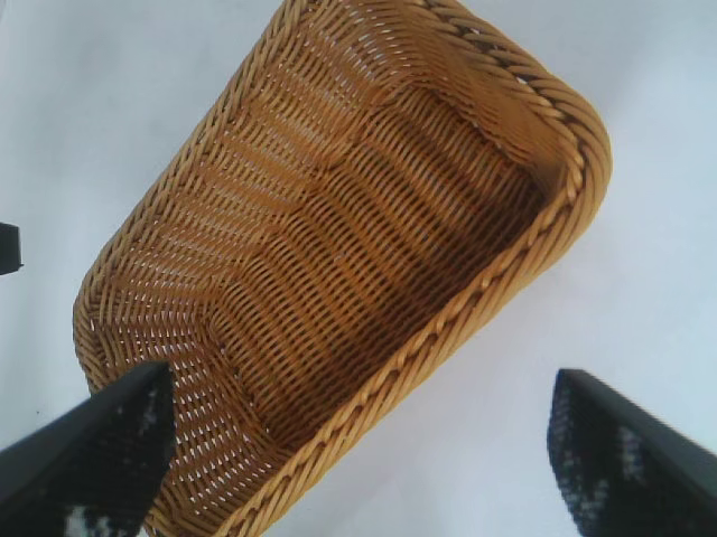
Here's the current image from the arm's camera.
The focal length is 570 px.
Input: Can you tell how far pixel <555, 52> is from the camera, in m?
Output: Pixel <555, 52> sits about 0.307 m away.
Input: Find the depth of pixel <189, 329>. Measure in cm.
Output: The camera is 37.5 cm from pixel <189, 329>.
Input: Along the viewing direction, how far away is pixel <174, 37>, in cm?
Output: Maybe 46.6 cm.
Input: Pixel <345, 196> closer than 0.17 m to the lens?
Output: no
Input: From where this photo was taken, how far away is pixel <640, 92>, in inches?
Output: Maybe 11.1 in.
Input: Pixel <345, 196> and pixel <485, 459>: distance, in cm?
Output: 16.9 cm or so.
